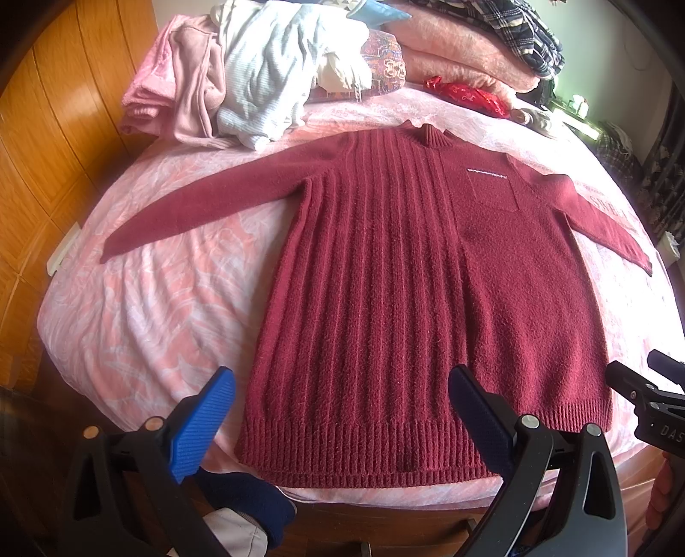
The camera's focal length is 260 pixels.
Prompt: How far does point (193, 105) lie from the point of view of this shot? Give it in inches. Tell me briefly.
Response: Around 16.3 in.

Prompt: Do you have the bed in sight? Return a boolean.
Response: True

